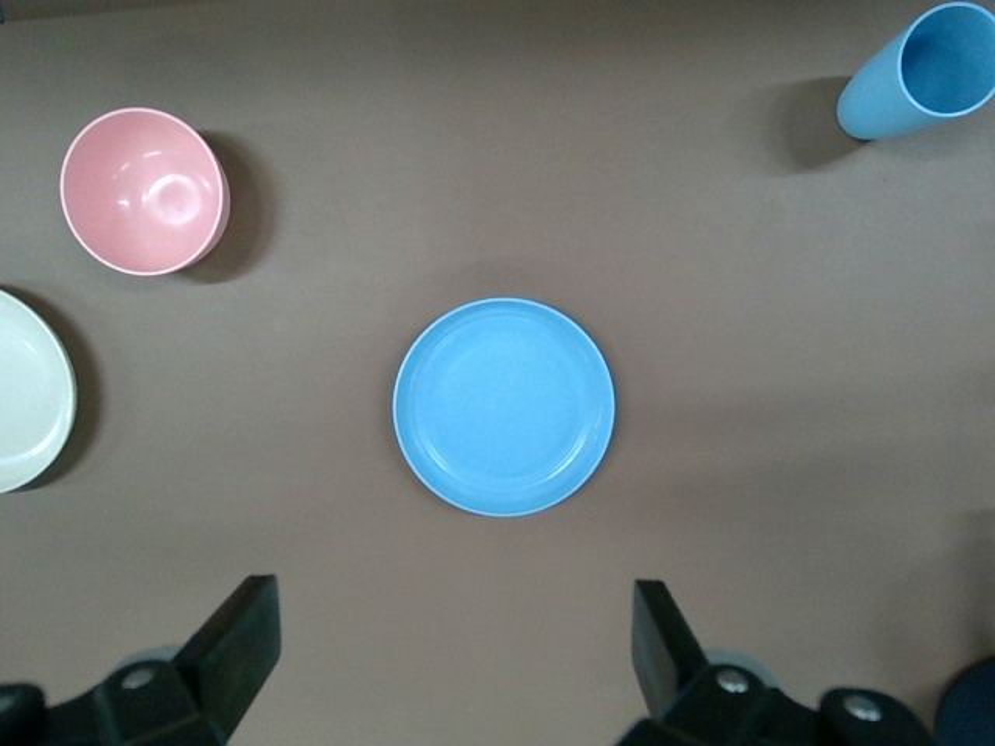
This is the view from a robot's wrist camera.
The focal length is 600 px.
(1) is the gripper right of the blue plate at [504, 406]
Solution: no
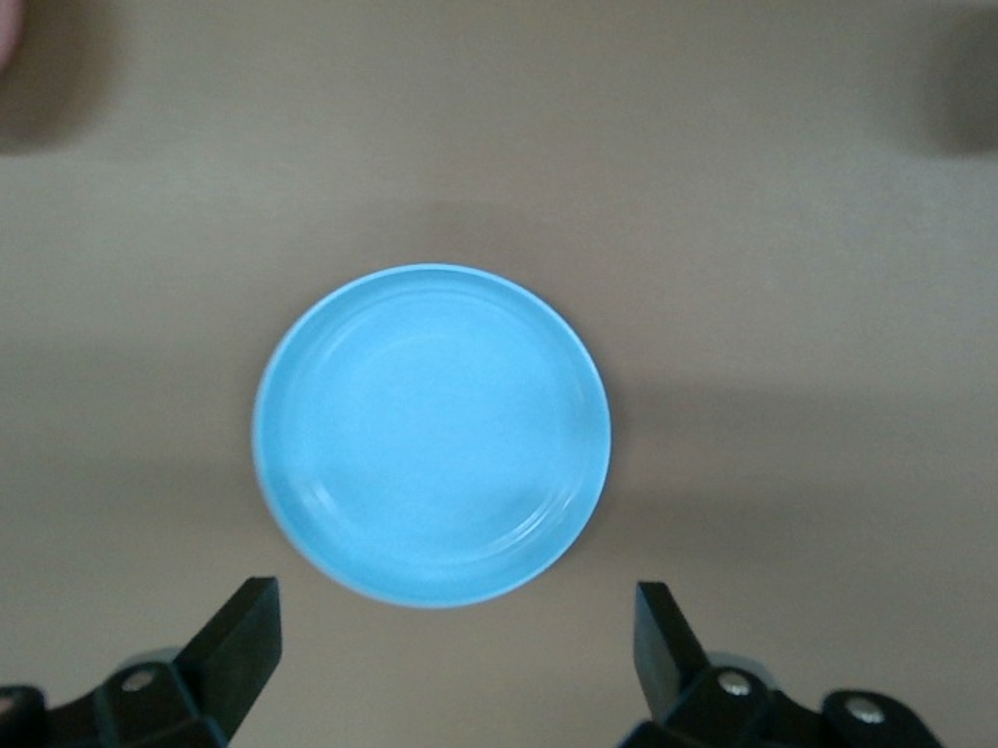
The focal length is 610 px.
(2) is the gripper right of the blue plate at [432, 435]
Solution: yes
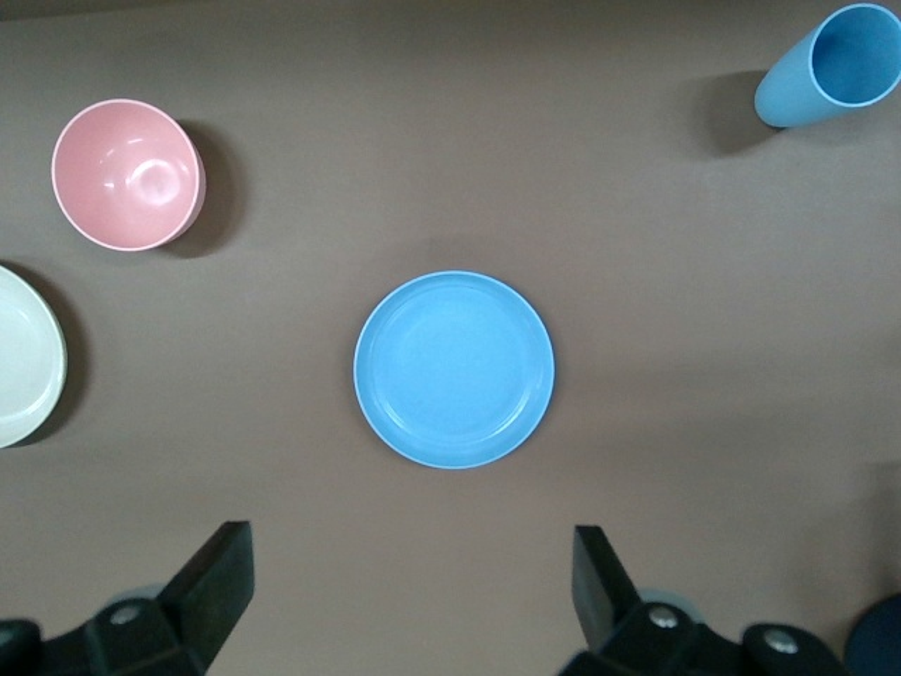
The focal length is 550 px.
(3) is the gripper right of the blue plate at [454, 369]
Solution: no
